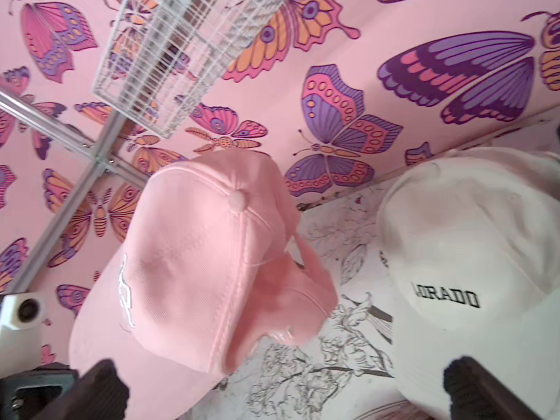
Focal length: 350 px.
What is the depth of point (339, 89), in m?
0.49
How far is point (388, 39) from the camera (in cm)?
41.8
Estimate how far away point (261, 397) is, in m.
0.55
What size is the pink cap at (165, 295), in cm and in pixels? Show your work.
Real size ≈ 23.3 cm
Opposite edges: (70, 352), (299, 216)
Size in the image = sqrt((299 - 70)^2 + (352 - 216)^2) = 266 px
